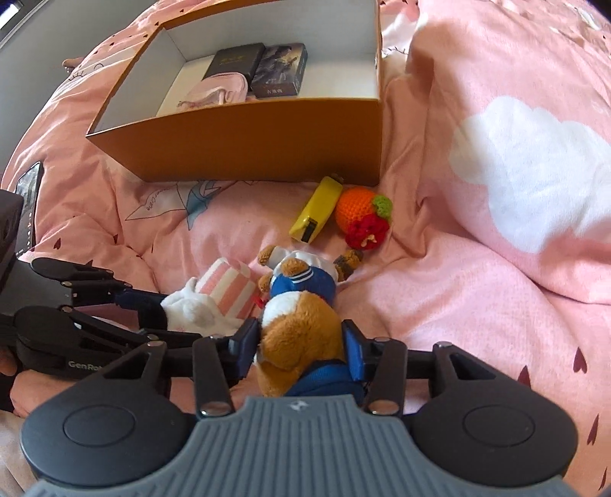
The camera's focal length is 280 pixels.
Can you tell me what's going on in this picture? A black gripper is reaching around a brown plush toy in blue on a pink patterned cloth, with an open box and a few small items nearby.
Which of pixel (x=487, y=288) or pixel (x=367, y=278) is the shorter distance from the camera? Pixel (x=487, y=288), by the look of it.
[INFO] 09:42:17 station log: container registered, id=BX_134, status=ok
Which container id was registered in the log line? BX_134
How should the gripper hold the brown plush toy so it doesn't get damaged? Gently, around its soft body
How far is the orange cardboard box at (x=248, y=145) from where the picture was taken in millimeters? Its depth is about 231 millimeters.
